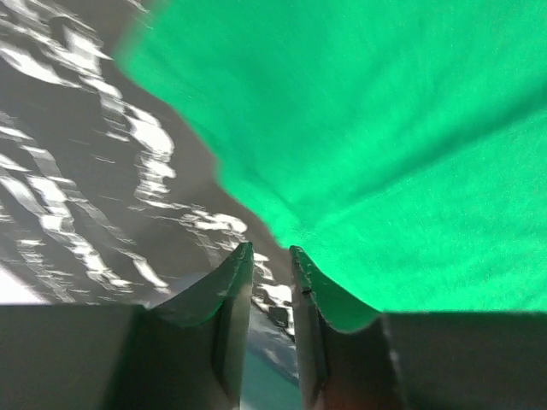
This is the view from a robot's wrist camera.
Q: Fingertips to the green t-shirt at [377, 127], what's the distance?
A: 3.0 in
